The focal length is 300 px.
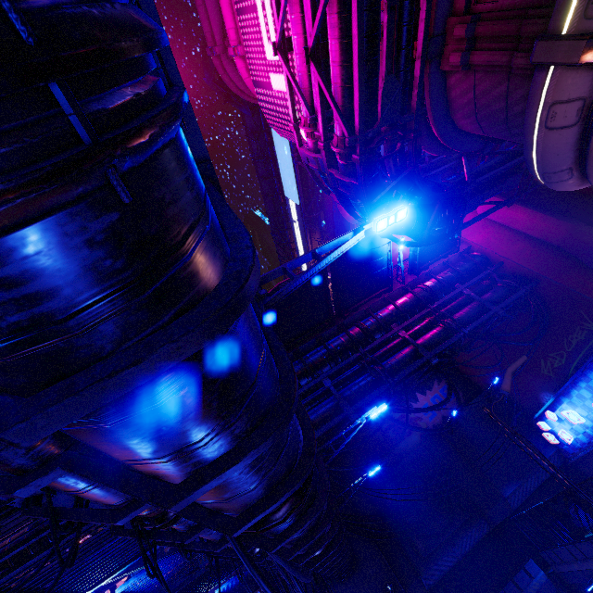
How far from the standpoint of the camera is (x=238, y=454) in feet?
8.11

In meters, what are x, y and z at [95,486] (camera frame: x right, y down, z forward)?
(-2.21, 2.10, 3.26)

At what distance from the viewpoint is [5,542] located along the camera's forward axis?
1245 centimetres

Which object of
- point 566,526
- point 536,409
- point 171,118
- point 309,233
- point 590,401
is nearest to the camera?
point 171,118

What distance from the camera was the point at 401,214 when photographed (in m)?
5.48

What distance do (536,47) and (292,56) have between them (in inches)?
369

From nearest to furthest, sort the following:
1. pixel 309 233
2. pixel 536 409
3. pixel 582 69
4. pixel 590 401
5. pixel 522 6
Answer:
pixel 582 69 → pixel 522 6 → pixel 590 401 → pixel 536 409 → pixel 309 233

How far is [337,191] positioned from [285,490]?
1055cm

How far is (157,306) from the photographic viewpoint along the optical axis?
1.49 m

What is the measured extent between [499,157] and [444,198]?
4.48 metres

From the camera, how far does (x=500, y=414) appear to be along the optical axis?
22969 mm

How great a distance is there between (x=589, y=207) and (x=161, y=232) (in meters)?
24.3

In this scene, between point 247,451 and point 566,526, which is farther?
point 566,526

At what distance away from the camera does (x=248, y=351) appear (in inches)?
93.7

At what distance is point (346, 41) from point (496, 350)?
75.4 ft

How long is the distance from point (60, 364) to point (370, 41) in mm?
9874

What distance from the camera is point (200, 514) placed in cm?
353

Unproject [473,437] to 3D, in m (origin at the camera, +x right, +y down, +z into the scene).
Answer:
(13.21, 10.57, 22.19)

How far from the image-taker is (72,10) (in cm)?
94

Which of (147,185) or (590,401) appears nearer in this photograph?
(147,185)

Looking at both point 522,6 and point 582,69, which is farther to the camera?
point 522,6

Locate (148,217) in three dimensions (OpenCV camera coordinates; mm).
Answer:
(-663, -355, 1330)

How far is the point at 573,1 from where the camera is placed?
18.3 ft
